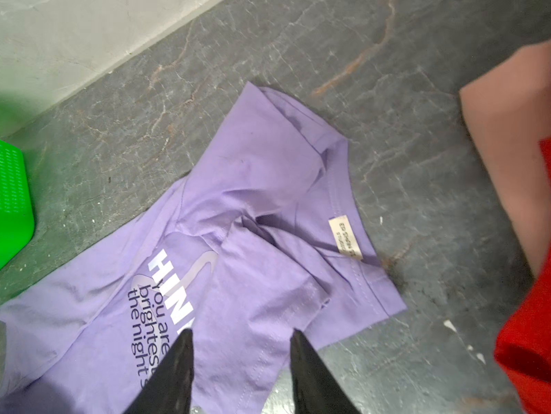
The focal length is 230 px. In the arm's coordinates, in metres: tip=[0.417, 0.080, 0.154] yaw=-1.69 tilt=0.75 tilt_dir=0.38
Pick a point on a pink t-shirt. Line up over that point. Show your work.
Pink t-shirt: at (512, 143)
Where the gripper would land: (299, 288)
Gap right in the picture ~ 0.149 m
Gap up in the picture ~ 0.097 m
Picture right, in the arm's axes = (cos(yaw), sin(yaw)) = (cos(-1.69), sin(-1.69)) = (-0.119, -0.993)
Picture up, in the arm's axes = (-sin(yaw), cos(yaw)) = (0.993, -0.119)
Move = gap right * picture right + gap up * picture up = 0.149 * (-0.119, -0.993) + 0.097 * (0.993, -0.119) = (0.079, -0.160) m
Goal = tip + move = (0.417, 0.080) + (0.079, -0.160) = (0.496, -0.080) m
Length of the move = sqrt(0.079**2 + (-0.160)**2) = 0.178 m
Lined up before the move (within 0.02 m)? 0.178 >= 0.02, so no
